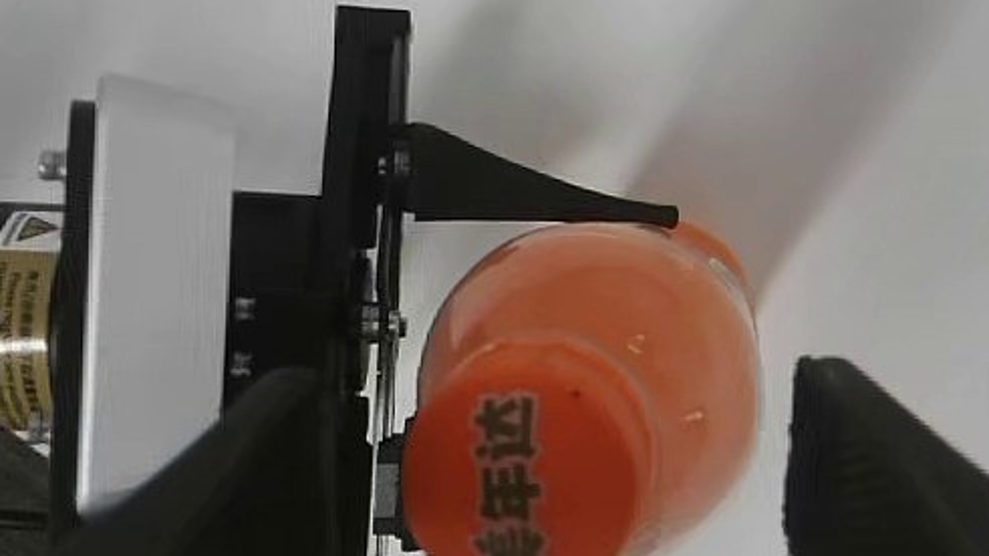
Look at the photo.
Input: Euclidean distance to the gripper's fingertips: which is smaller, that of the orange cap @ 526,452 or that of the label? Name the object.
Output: The orange cap
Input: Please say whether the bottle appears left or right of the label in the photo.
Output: Right
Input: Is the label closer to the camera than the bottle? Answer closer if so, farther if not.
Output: Farther
